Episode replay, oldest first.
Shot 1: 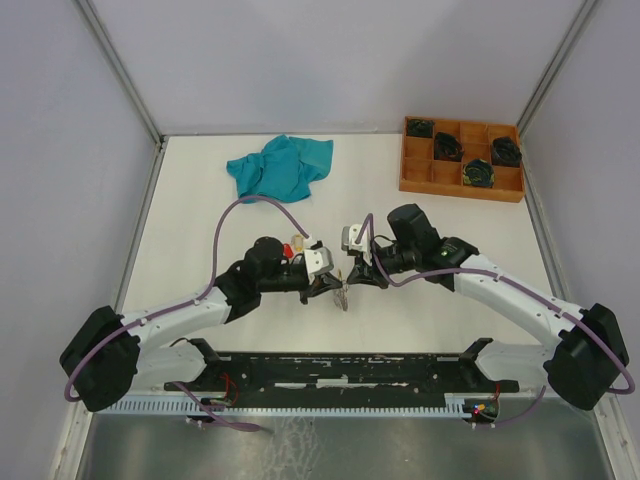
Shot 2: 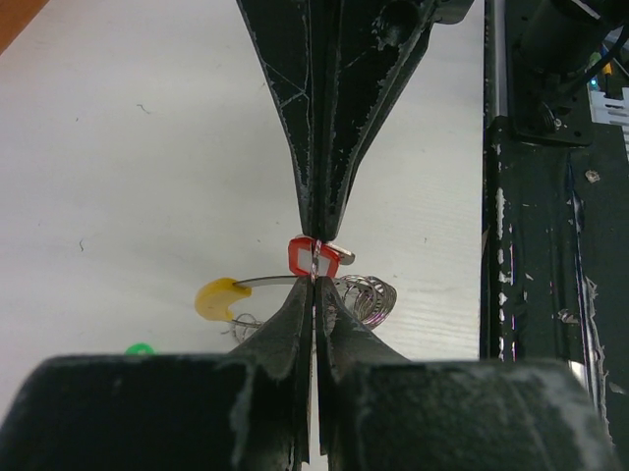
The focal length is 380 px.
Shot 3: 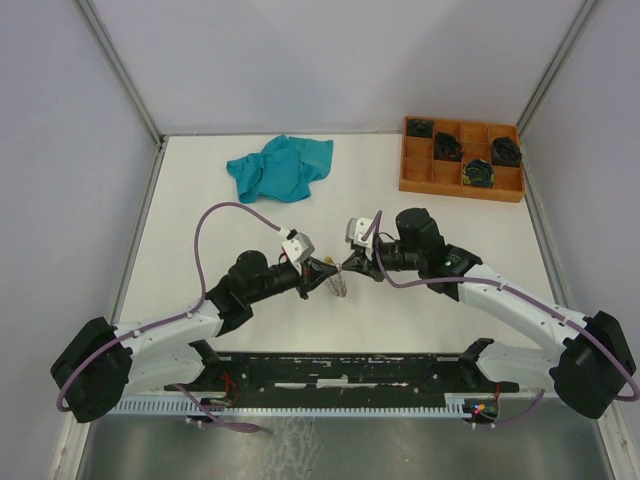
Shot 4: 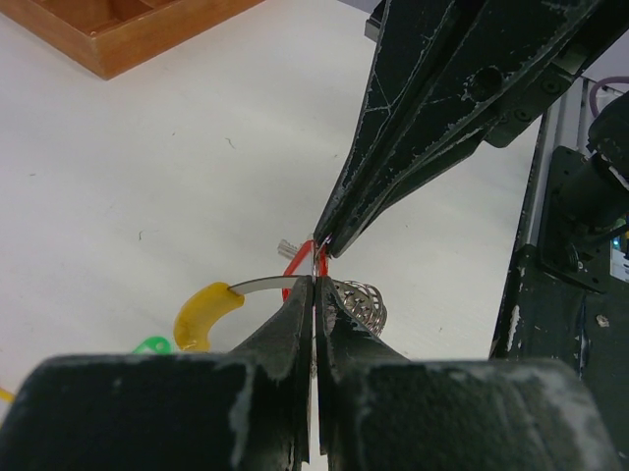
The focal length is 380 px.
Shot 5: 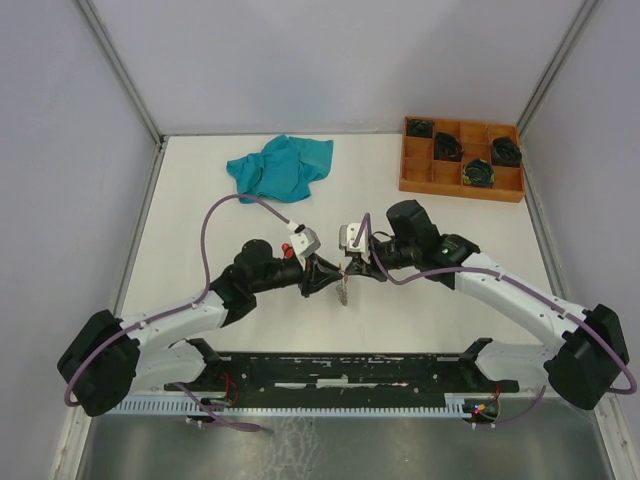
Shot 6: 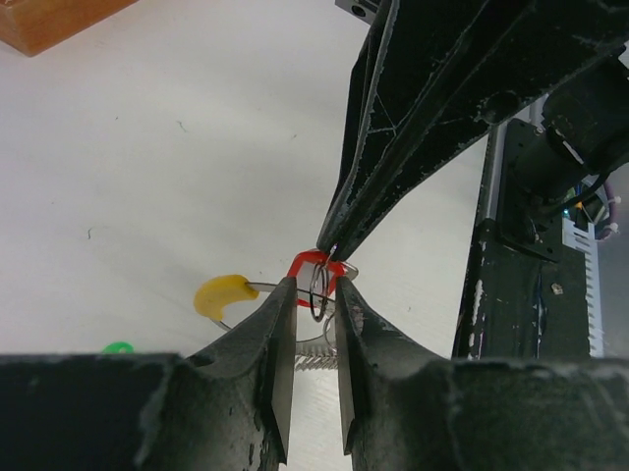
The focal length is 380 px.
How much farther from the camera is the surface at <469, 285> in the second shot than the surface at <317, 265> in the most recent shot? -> 0.135 m
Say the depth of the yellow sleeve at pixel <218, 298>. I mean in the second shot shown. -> about 0.168 m
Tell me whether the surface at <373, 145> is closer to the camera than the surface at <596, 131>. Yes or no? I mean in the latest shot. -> yes
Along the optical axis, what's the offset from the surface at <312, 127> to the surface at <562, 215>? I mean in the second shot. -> about 0.206 m
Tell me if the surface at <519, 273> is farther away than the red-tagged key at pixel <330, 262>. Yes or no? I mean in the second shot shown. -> yes
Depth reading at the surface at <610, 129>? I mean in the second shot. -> about 0.339 m
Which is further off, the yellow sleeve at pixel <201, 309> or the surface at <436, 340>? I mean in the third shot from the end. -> the surface at <436, 340>
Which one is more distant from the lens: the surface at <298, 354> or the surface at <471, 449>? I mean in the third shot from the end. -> the surface at <298, 354>
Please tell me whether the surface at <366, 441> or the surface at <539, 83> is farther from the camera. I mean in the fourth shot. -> the surface at <539, 83>
